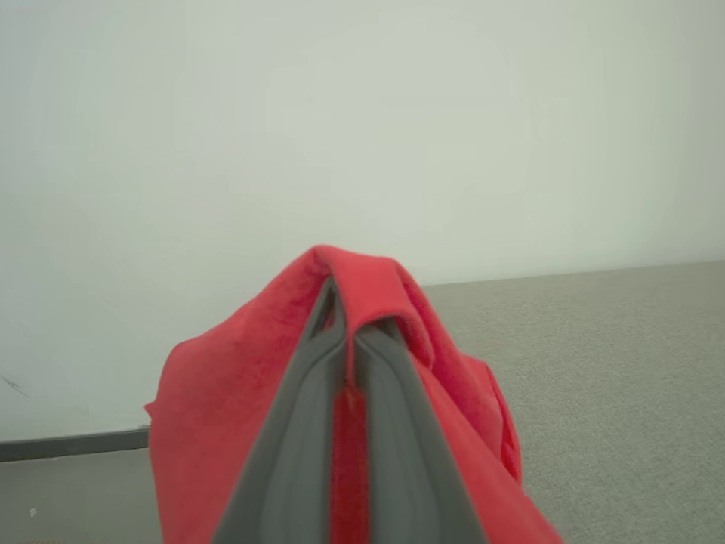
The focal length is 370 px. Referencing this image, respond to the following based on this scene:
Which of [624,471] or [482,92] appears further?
[482,92]

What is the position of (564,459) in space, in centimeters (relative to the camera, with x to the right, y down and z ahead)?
(14.4, 13.3, 27.4)

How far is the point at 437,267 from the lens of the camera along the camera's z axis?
2.145ft

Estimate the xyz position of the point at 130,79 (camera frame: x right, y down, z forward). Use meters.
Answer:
(-0.289, -0.241, 0.435)

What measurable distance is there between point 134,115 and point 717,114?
89.4 centimetres

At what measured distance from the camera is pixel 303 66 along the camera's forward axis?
0.470 meters

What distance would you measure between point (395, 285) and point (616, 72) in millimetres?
658

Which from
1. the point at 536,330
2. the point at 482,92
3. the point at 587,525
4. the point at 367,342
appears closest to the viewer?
the point at 367,342

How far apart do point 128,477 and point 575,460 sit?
70.3 cm

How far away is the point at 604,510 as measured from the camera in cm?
24.3

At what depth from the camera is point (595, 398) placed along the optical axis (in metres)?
0.322

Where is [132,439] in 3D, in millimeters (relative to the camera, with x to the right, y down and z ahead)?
(-443, 325, 682)

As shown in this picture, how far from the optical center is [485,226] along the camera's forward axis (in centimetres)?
63.3

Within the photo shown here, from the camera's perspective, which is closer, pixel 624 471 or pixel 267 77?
pixel 624 471

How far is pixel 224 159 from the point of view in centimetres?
50.3

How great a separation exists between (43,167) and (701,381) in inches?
30.36

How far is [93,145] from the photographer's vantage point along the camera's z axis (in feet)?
1.506

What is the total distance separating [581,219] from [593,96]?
19.9 cm

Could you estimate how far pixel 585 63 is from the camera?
0.542 metres

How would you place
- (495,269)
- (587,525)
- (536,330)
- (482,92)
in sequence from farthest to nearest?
(495,269) > (482,92) > (536,330) > (587,525)

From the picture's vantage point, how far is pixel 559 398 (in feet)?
1.061

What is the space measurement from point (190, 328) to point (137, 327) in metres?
0.086

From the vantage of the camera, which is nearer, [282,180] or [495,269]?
[282,180]
